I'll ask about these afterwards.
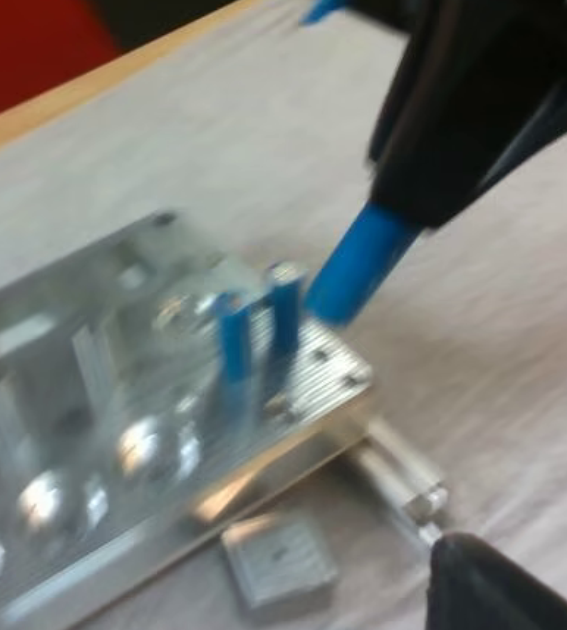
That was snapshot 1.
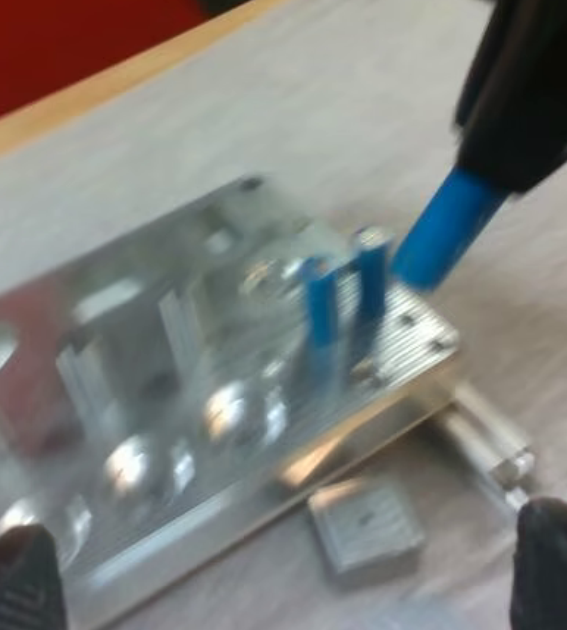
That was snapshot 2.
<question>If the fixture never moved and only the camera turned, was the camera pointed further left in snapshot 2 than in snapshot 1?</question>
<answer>Yes.</answer>
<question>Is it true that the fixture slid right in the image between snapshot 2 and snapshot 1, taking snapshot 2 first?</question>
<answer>No.</answer>
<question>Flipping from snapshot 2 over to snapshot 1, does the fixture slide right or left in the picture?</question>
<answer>Left.</answer>
